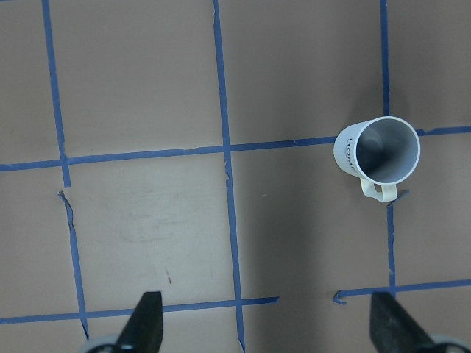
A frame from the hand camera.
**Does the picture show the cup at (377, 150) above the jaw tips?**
yes

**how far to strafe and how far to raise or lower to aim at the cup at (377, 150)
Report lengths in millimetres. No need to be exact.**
right 190, up 59

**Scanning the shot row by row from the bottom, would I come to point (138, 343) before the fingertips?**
yes

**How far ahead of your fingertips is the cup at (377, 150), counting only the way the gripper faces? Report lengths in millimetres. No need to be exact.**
351

